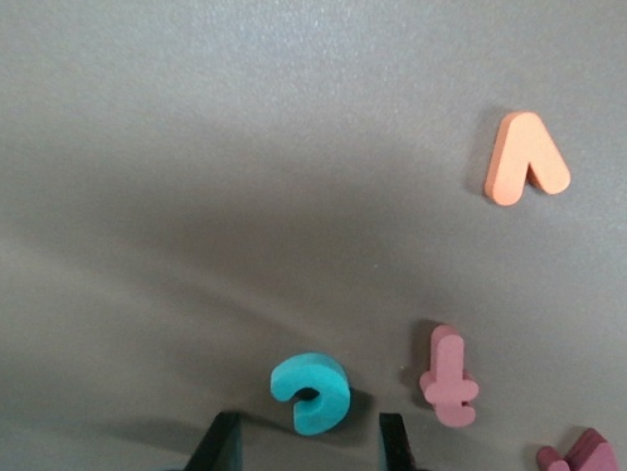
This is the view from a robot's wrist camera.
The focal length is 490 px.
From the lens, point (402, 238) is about 0.14 metres away.
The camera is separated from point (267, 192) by 0.14 metres.
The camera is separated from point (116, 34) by 0.13 metres.
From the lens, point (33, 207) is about 0.14 metres away.
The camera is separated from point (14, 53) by 0.13 metres.
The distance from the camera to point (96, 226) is 0.14 metres.
